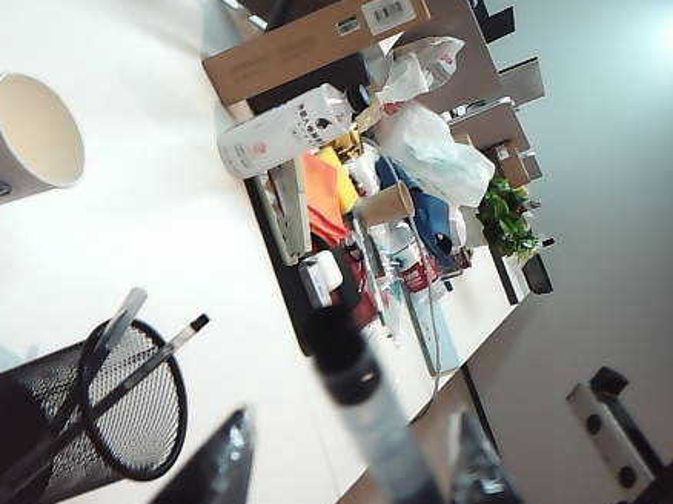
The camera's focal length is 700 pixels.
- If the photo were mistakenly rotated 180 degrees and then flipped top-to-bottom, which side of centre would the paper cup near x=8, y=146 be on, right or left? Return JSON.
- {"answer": "right"}
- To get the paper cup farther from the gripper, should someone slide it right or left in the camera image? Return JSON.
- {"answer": "left"}
